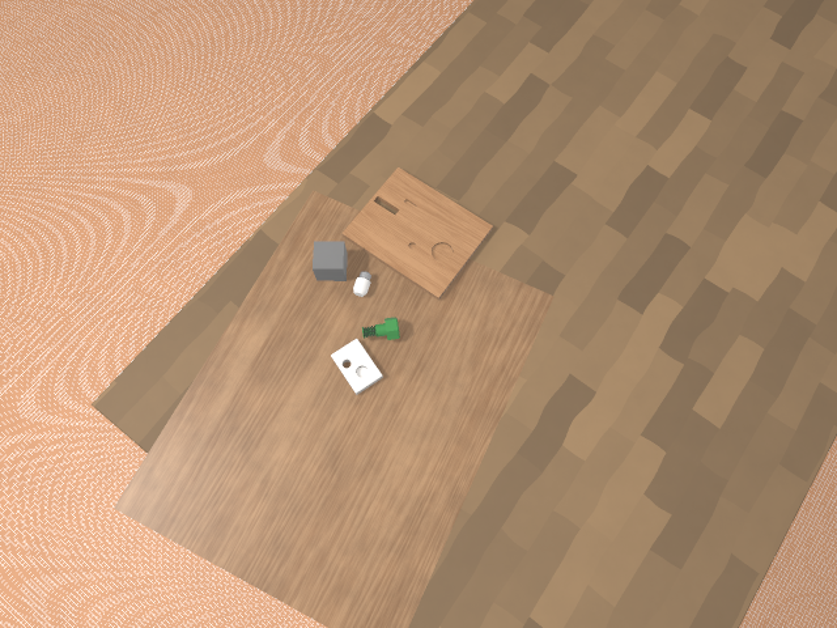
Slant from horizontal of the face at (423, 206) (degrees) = 1
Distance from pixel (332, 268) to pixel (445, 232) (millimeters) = 198
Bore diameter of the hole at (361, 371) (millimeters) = 18
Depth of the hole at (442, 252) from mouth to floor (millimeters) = 6
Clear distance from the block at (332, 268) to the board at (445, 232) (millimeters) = 21
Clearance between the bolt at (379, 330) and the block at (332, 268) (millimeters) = 89
